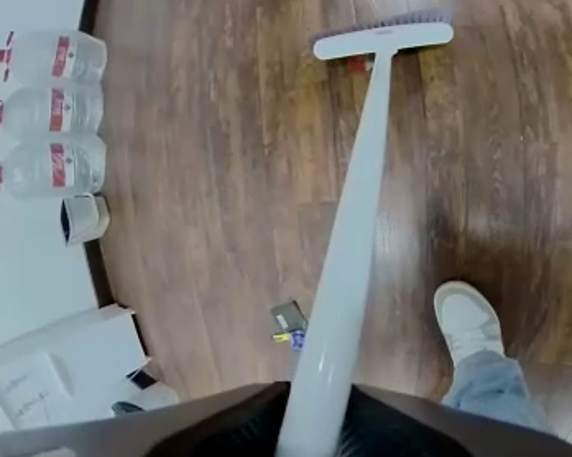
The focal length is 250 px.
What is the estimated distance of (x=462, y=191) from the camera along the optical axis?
0.354 m

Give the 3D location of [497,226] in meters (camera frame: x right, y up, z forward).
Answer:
(0.347, 0.014, 0.327)

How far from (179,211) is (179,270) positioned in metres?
0.203

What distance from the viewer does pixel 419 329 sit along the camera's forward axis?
417 mm

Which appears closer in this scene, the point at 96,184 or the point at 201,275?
the point at 201,275

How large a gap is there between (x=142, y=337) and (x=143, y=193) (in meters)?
0.769

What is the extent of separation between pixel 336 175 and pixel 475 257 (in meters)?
0.299

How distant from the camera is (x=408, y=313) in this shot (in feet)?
1.401

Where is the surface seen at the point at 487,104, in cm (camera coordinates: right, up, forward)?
(31.8, 21.5, 31.2)

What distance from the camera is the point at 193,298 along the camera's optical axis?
800 millimetres

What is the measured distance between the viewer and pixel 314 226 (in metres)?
0.517

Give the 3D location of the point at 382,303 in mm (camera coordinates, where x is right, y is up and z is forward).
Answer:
(192, -148, 455)

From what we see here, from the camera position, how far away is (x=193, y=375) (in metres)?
0.920

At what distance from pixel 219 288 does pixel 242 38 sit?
2.211ft

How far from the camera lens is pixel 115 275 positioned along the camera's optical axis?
117.4 cm

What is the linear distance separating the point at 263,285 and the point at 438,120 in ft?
1.705

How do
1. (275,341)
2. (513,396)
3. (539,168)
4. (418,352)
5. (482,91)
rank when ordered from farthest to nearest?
(275,341), (418,352), (482,91), (539,168), (513,396)

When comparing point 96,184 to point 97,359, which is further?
point 96,184

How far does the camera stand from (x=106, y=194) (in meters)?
1.089

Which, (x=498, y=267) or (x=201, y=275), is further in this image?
(x=201, y=275)

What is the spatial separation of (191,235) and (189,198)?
0.114 metres

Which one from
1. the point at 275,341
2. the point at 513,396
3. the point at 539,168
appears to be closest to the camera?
the point at 513,396

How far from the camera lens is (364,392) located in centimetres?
8.0
